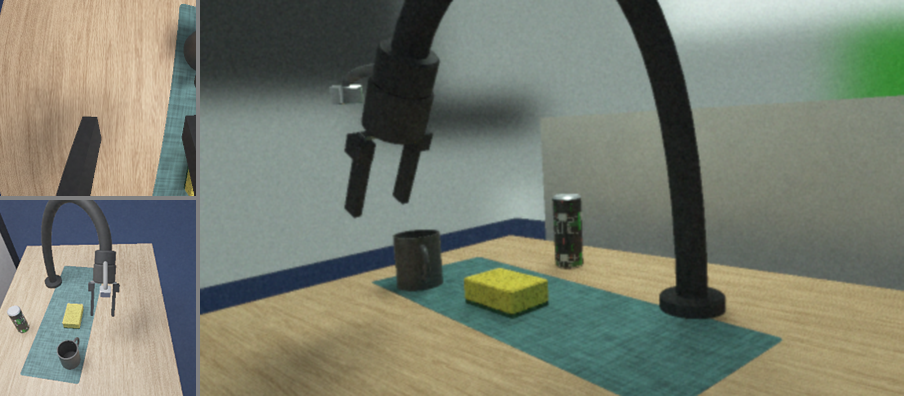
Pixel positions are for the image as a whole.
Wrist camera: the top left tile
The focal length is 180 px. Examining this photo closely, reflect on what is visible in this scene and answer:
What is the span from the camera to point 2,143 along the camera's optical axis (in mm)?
333

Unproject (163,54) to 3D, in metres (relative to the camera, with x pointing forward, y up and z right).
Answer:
(0.287, 0.073, 0.109)

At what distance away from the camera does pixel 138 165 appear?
0.983 ft

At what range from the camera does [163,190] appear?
0.295 meters

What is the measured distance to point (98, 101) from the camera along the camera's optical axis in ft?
0.998

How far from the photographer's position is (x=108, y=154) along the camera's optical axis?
1.002ft

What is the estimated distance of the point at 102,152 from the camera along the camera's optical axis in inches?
12.07

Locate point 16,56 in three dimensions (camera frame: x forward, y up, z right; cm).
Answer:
(32.3, 7.1, -15.7)

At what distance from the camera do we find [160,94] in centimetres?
29.0

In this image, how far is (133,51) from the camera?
29.4cm

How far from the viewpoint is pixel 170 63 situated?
0.286m
